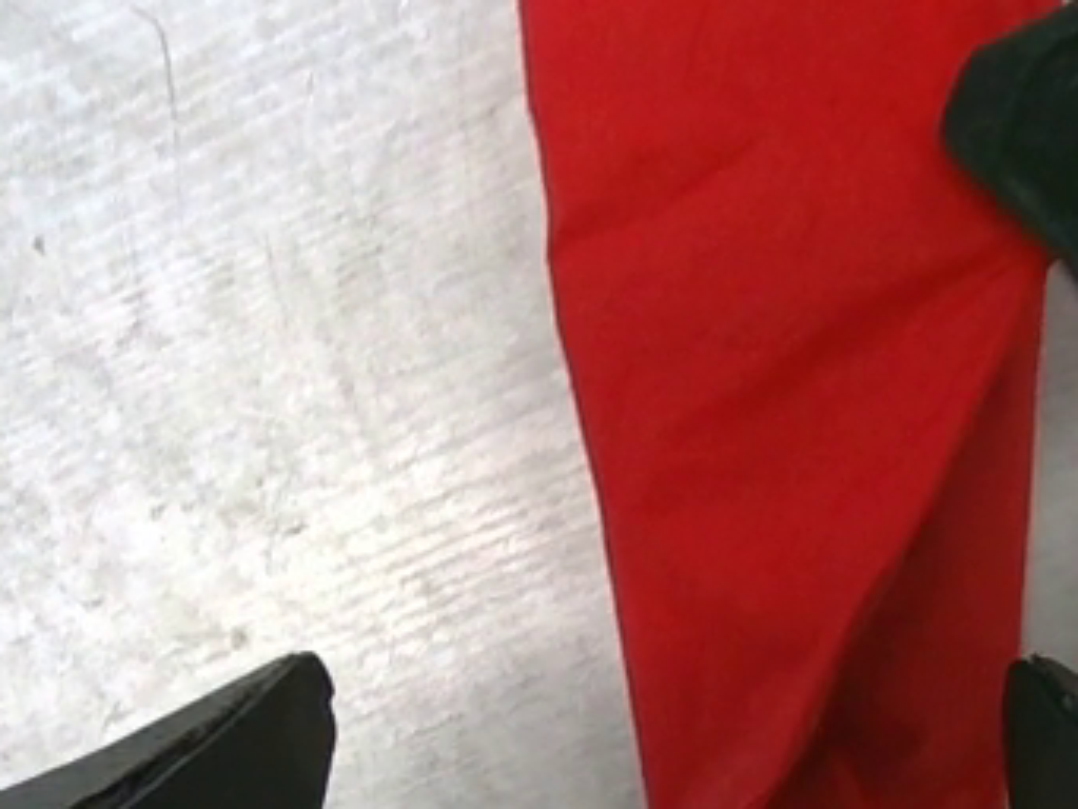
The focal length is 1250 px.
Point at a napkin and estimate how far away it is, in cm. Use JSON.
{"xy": [798, 311], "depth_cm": 16.3}
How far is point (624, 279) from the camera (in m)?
0.174
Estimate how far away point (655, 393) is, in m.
0.173
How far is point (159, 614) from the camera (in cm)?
20.4
